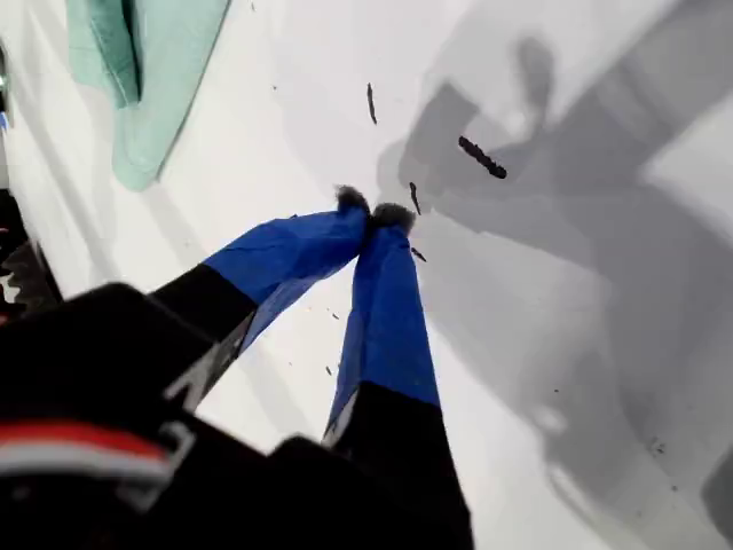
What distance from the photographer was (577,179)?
0.139 meters

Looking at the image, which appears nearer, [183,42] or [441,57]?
[441,57]

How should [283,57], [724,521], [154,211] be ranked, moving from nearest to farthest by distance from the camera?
[724,521]
[283,57]
[154,211]

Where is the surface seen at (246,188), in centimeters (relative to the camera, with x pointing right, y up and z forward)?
(-5.1, 3.8, 24.6)

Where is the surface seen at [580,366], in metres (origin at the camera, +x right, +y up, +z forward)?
(0.060, -0.025, 0.156)

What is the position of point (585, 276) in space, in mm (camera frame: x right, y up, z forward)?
(58, 0, 146)

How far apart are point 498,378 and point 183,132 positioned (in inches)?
7.35

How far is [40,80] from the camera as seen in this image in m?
0.384

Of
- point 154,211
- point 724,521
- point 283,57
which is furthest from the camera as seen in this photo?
point 154,211

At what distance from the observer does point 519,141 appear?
146mm

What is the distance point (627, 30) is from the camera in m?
0.120

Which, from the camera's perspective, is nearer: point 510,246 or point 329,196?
point 510,246

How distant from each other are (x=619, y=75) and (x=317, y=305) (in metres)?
0.148

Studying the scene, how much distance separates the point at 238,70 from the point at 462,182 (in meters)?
0.111

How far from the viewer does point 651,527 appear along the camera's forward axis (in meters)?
0.157

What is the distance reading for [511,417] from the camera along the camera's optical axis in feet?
0.592

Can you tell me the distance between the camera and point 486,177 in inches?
6.17

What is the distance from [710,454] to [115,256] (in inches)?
14.56

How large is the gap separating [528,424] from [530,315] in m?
0.038

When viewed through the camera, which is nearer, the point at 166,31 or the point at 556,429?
the point at 556,429

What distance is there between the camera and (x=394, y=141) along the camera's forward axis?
0.176 m

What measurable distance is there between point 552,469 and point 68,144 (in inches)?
14.47

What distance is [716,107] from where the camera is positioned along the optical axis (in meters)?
0.113
